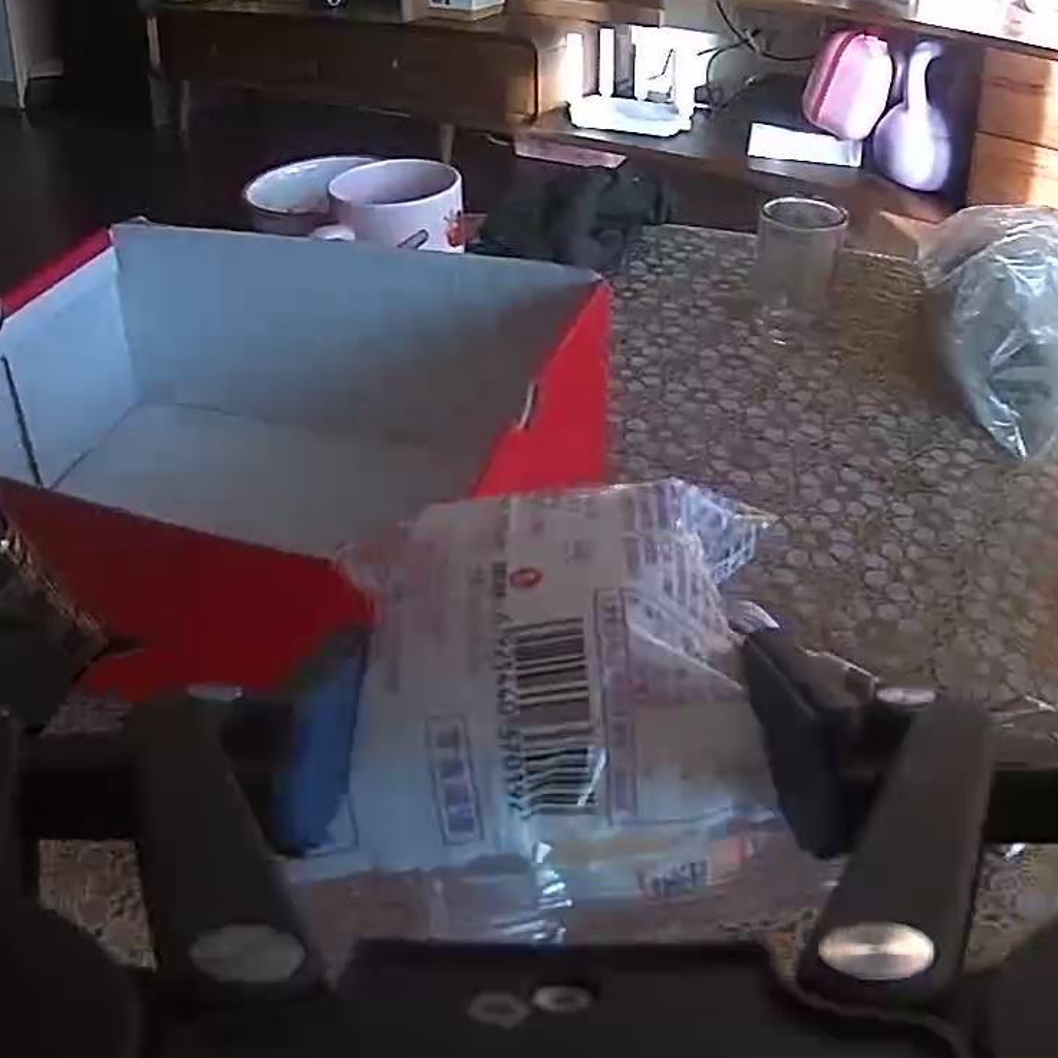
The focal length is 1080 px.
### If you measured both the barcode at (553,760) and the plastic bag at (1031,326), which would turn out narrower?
the barcode

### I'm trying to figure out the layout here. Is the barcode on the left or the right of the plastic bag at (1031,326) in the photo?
left

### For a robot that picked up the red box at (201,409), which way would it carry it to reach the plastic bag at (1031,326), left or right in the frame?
right

